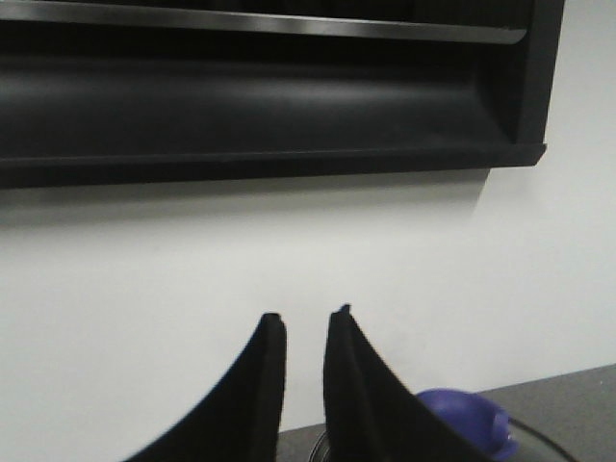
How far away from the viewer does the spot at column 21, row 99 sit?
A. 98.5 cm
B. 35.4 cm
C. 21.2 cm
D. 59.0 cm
B. 35.4 cm
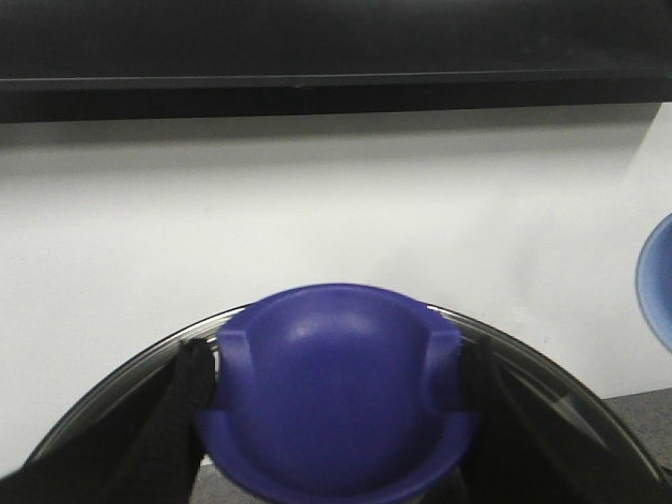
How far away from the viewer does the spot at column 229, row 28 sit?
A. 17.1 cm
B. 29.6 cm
B. 29.6 cm
